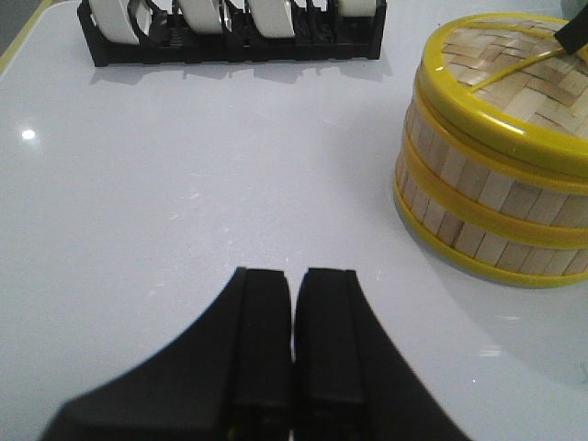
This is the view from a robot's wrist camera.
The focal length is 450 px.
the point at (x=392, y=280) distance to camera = 0.394m.
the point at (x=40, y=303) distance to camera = 0.376m.
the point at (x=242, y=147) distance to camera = 0.518m.
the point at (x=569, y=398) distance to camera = 0.325m.
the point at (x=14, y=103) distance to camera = 0.575m.
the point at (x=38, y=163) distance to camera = 0.496m.
